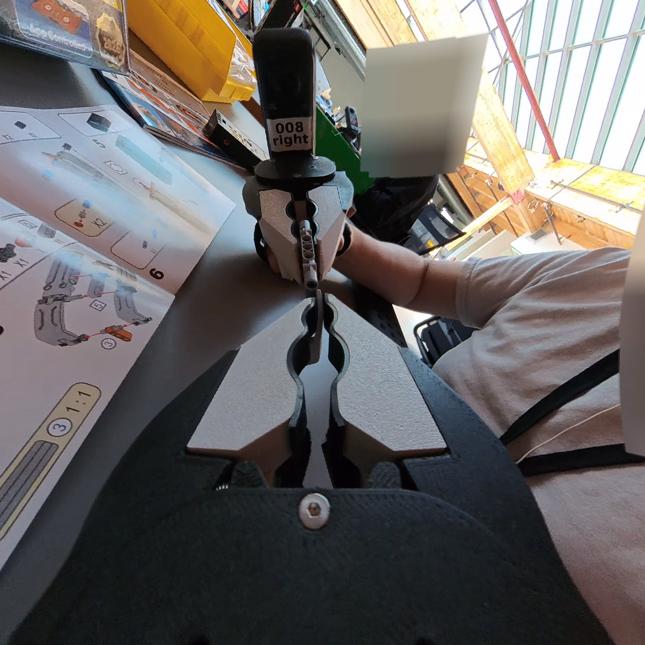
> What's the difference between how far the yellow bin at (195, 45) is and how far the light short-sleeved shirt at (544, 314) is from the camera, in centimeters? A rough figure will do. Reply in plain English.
Estimated 7 centimetres.
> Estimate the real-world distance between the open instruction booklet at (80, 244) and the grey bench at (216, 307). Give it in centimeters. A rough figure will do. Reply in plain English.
I'd say 8 centimetres.
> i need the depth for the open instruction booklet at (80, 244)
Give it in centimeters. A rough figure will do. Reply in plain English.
It's about 13 centimetres away.
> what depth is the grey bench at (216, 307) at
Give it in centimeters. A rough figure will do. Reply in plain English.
Roughly 19 centimetres from the viewpoint.
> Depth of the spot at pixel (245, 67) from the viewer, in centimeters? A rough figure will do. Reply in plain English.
Roughly 44 centimetres from the viewpoint.
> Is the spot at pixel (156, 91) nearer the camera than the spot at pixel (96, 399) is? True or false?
false
